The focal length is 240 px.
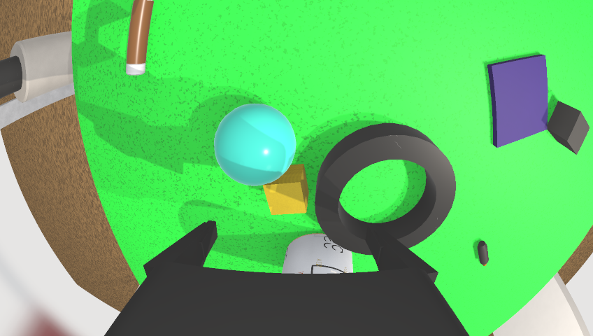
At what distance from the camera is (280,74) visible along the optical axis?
154 mm

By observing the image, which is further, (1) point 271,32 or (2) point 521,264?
(2) point 521,264

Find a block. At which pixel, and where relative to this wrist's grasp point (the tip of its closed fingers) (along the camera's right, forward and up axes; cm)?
(288,192), offset (-0.2, 1.3, 2.6)

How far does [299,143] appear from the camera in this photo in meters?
0.177

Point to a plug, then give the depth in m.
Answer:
[482, 253], 0.198 m

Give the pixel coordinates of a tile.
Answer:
(518, 98)

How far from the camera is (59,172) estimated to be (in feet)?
5.183

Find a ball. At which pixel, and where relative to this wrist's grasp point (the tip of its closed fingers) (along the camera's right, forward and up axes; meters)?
(254,144), offset (-0.019, -0.027, 0.055)

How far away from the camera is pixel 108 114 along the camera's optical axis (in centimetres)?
18.3

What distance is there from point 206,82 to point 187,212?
0.443 ft

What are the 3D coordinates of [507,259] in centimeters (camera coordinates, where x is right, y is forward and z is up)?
(28.3, 21.7, -12.2)

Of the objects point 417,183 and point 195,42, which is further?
point 417,183

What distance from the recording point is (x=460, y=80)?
0.137m

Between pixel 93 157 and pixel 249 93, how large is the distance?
0.712 feet

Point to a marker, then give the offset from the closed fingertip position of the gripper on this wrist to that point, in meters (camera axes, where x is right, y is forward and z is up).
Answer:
[138, 36], offset (-0.114, -0.021, 0.140)

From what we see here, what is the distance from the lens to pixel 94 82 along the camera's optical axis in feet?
0.548

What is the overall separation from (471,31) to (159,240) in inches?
14.94

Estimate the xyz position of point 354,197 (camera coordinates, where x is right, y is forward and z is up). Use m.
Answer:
(0.048, 0.194, -0.025)

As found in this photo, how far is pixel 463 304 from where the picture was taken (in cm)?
26.9

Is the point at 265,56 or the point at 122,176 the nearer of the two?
the point at 265,56

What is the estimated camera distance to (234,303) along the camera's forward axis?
0.059 m

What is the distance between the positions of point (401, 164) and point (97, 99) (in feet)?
0.949
